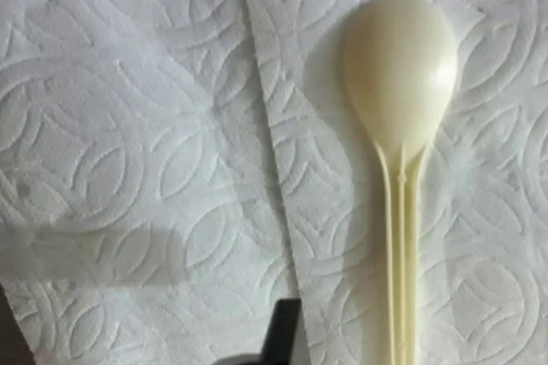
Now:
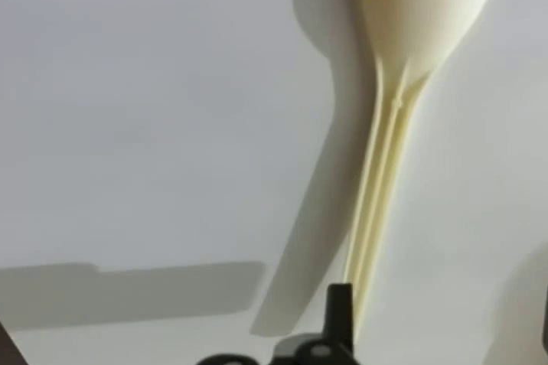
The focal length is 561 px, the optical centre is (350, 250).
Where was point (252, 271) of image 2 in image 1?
out of view
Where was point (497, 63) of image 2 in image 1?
out of view
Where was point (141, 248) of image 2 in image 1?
out of view
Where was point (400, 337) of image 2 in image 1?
out of view
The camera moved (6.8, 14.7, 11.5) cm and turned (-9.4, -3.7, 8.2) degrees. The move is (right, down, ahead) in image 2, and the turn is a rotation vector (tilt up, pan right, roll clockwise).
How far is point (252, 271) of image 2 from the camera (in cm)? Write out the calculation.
Match in image 1: out of view, so can't triangulate
Estimated depth ~ 20.1 cm
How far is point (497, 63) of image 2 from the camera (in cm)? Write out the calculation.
Match in image 1: out of view, so can't triangulate
Estimated depth ~ 16.8 cm
